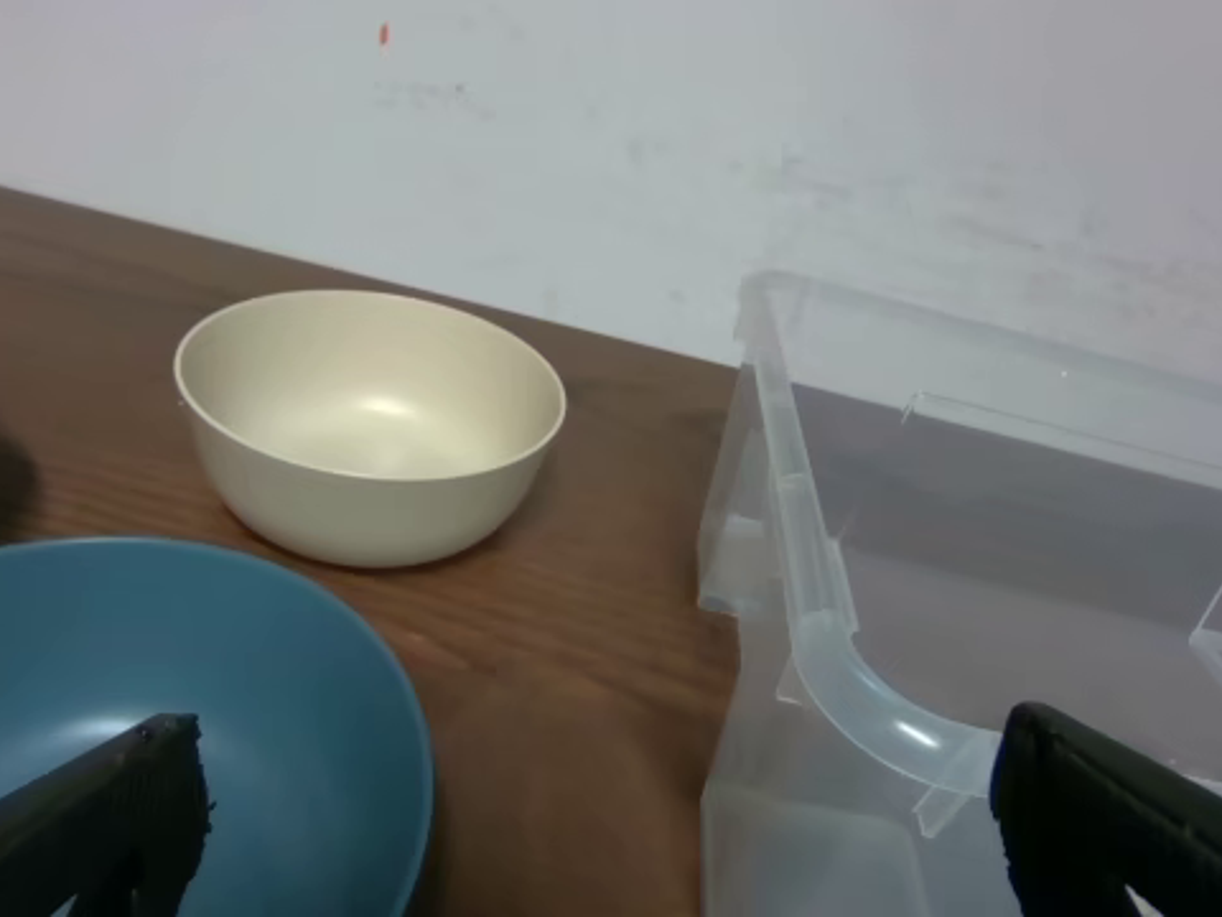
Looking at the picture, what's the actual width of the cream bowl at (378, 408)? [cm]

around 14.8 centimeters

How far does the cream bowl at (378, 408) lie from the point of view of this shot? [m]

around 0.439 meters

